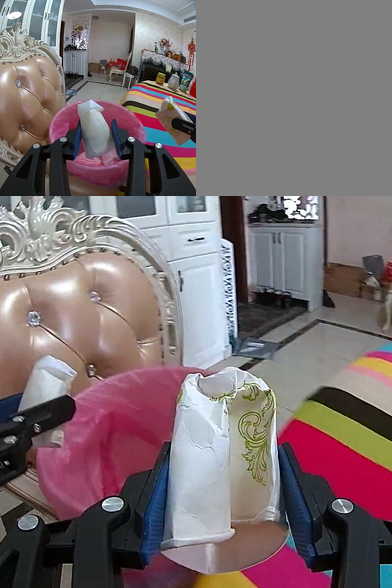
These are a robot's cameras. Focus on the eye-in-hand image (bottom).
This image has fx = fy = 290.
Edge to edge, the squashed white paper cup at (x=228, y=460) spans 0.04 meters.
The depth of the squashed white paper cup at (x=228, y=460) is 0.10 meters.
